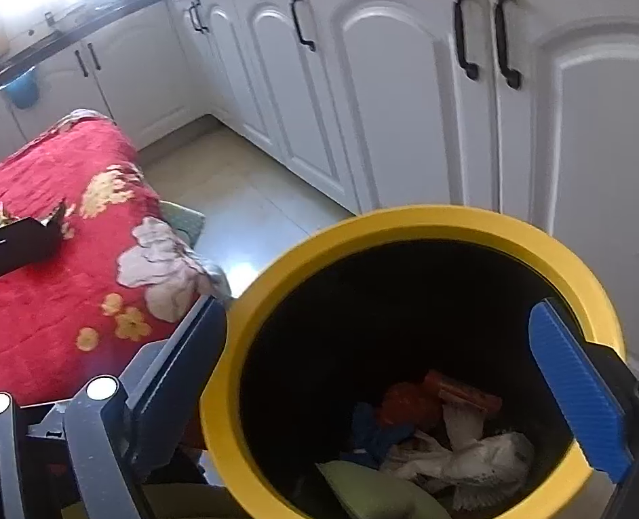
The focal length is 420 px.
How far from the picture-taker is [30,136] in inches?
54.75

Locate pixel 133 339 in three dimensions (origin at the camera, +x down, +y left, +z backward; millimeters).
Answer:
(55, 120, -248)

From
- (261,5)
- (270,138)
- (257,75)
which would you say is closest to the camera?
(261,5)

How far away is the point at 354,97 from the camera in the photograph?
701 millimetres

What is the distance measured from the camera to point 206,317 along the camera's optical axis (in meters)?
0.109

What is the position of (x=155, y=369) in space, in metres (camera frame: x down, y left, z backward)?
(0.026, 0.038, -0.088)

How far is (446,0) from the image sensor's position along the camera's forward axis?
0.397 m

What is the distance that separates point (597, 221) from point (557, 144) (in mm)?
105

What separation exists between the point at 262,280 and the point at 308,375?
10.6cm

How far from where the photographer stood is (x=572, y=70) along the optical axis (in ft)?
1.042

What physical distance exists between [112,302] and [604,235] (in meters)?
0.493

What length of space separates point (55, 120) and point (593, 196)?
6.006 feet

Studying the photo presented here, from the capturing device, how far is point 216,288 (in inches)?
11.40

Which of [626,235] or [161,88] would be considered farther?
[161,88]

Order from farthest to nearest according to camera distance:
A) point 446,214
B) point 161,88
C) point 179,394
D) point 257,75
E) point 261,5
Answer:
1. point 161,88
2. point 257,75
3. point 261,5
4. point 446,214
5. point 179,394

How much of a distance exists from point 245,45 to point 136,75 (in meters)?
0.837

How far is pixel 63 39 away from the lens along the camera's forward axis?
4.239 feet

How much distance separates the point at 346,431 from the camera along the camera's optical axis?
1.362 feet

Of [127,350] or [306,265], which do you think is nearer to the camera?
[127,350]

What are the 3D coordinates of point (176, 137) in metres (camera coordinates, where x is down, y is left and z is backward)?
(-0.534, 0.674, -1.780)

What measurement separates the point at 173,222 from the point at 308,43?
0.488 m

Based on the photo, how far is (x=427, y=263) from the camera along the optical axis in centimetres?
33.9

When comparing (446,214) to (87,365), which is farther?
(446,214)
